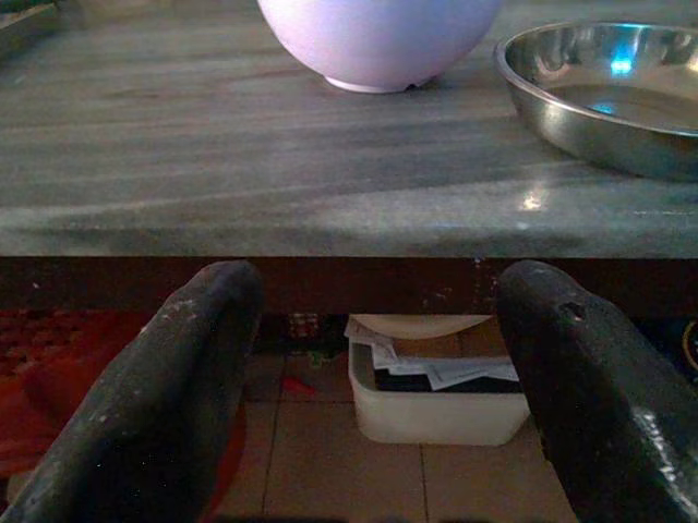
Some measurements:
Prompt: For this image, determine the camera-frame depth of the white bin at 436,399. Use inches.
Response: About 25.7 in from the camera.

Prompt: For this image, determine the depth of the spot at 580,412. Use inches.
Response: About 2.7 in from the camera.

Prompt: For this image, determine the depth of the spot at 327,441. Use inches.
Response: About 31.8 in from the camera.

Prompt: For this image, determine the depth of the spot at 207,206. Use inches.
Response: About 6.8 in from the camera.

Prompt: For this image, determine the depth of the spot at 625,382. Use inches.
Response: About 2.4 in from the camera.

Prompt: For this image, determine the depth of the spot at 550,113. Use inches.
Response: About 7.4 in from the camera.

